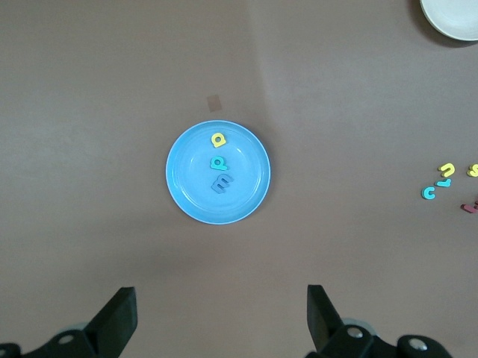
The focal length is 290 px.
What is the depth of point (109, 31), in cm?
54.0
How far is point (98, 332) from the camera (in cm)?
11.4
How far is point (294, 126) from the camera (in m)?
0.559
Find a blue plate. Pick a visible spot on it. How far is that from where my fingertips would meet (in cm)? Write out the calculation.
Where the fingertips would meet: pixel (223, 291), depth: about 16.4 cm
Blue plate: pixel (218, 179), depth: about 56.3 cm
Forward = object depth - fingertip depth = 56.3 - 16.4 = 39.9 cm
Right of the fingertips: about -3.4 cm
Down from the fingertips: about -6.8 cm
Straight-line distance = sqrt(forward^2 + right^2 + down^2) = sqrt(39.9^2 + (-3.4)^2 + (-6.8)^2) = 40.6 cm
